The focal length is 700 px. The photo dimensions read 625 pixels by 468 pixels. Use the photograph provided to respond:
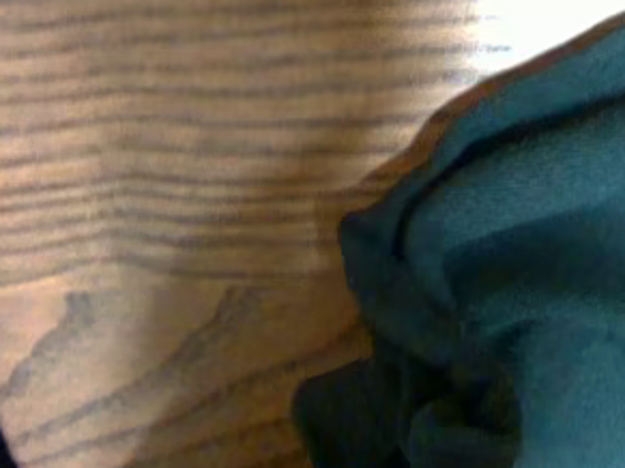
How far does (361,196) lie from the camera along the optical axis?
0.123 meters

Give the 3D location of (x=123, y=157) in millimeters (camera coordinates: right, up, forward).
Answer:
(-32, 13, 128)

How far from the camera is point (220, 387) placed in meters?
0.144

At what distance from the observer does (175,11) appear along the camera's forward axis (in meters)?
0.116

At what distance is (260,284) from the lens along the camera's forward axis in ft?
0.438

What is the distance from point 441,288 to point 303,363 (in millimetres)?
32

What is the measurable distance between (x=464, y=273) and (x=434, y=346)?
1.6 cm

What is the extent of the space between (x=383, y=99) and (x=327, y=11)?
16 millimetres

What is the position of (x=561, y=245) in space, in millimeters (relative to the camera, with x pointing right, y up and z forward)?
(44, -2, 119)

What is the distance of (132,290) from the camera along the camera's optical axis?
0.139 metres

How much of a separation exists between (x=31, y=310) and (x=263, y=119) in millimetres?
61

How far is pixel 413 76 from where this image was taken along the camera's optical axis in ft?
0.370

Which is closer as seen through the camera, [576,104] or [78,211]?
[576,104]

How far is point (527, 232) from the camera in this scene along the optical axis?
0.390 feet

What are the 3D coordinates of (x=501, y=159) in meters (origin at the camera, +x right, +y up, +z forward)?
(0.032, 0.012, 0.113)

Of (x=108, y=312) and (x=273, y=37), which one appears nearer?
(x=273, y=37)

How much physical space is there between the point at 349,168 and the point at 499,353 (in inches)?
1.75

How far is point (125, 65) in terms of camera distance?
0.121 metres

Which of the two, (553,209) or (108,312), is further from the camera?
(108,312)

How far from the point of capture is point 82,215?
0.134 metres

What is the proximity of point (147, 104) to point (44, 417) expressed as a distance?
72 mm
